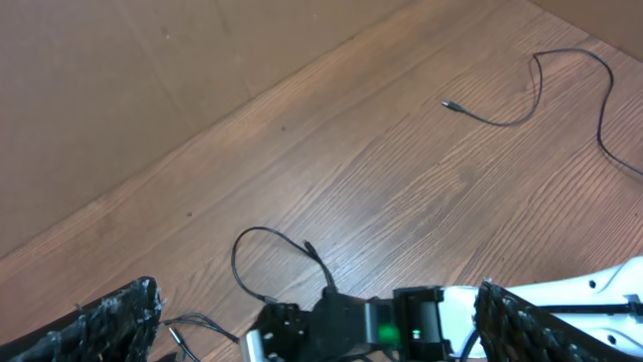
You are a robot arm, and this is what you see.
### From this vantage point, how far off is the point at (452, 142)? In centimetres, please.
about 67 cm

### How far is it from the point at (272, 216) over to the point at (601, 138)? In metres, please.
about 0.68 m

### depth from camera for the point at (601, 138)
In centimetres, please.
about 66 cm

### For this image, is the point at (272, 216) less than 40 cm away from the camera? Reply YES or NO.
NO

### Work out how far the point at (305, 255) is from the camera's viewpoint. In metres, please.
about 0.58 m

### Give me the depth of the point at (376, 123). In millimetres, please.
about 699 mm

